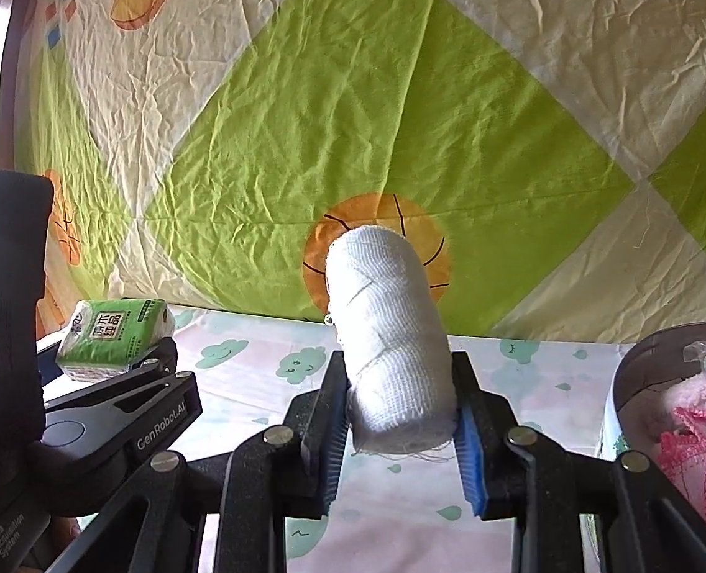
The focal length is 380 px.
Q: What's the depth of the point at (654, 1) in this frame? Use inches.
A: 7.2 in, roughly.
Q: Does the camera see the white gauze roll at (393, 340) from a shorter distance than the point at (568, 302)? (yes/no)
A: yes
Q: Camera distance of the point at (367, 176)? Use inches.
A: It's 13.0 in away.
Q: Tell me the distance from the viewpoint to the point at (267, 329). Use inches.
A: Depth: 17.3 in.
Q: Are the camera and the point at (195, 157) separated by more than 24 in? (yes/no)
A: no
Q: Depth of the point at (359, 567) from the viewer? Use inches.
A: It's about 6.2 in away.
